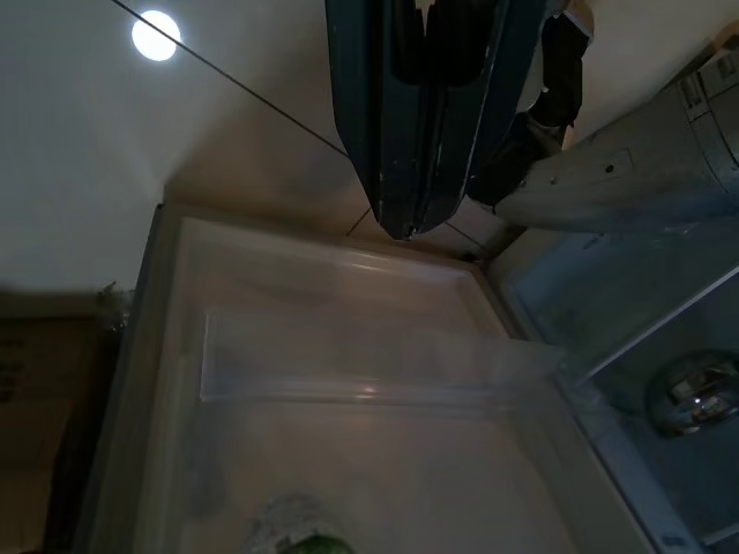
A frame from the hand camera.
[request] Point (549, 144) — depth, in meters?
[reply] 0.437 m
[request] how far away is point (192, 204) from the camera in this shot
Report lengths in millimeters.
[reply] 628 mm
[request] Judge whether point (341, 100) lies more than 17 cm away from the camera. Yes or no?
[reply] no
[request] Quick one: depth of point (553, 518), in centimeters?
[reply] 48.0 cm
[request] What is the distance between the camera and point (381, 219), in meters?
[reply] 0.099 m
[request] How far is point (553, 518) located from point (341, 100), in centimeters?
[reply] 53.0 cm
